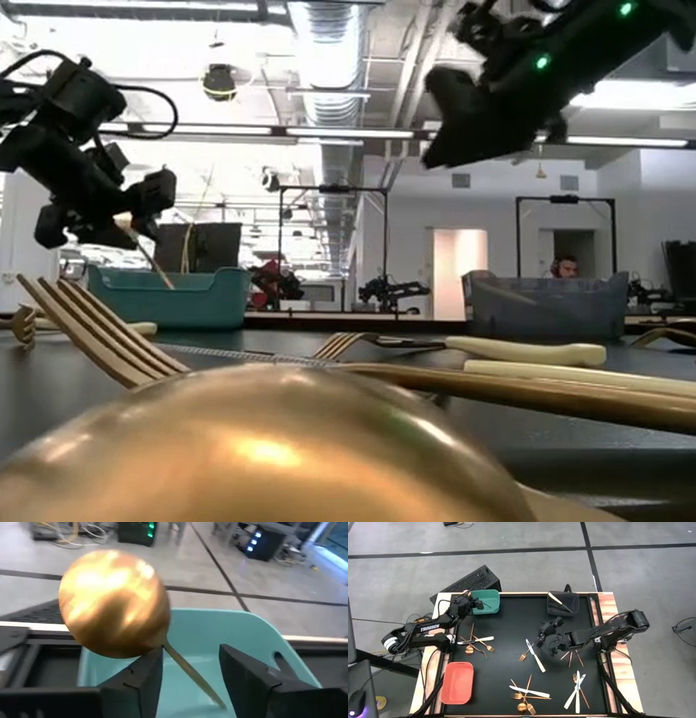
Q: What is the current distance between the fingertips and the teal bin at x=255, y=639?
A: 0.15m
